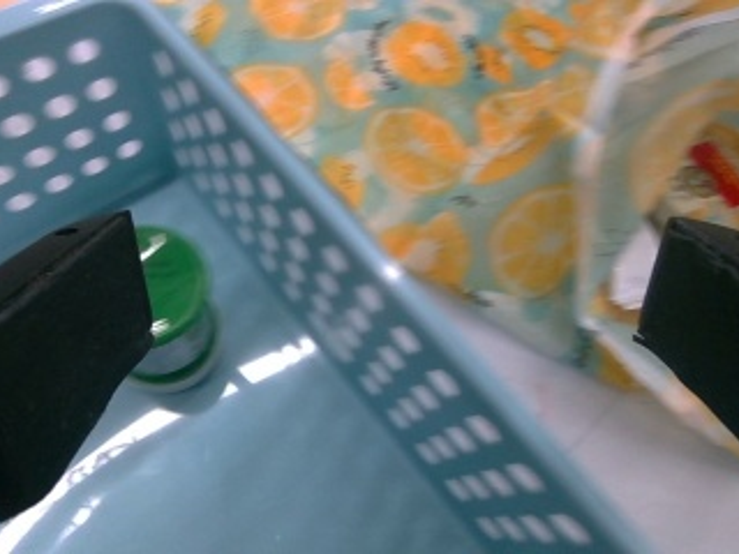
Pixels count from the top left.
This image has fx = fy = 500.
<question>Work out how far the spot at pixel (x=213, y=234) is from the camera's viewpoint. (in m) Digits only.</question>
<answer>0.214</answer>
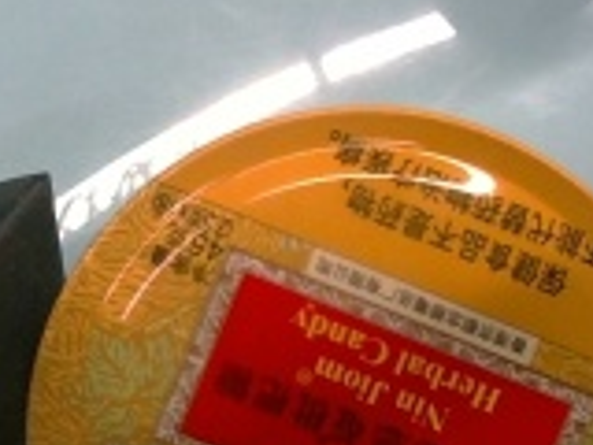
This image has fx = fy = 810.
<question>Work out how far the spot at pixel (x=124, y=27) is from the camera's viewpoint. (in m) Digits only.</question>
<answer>0.120</answer>
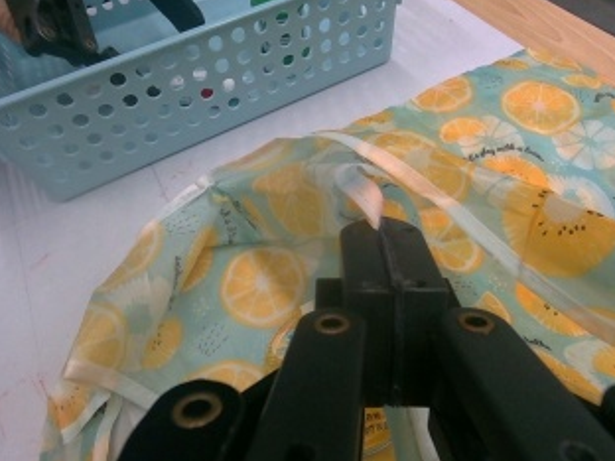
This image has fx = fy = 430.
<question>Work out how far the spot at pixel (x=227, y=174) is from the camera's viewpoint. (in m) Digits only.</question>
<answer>0.227</answer>
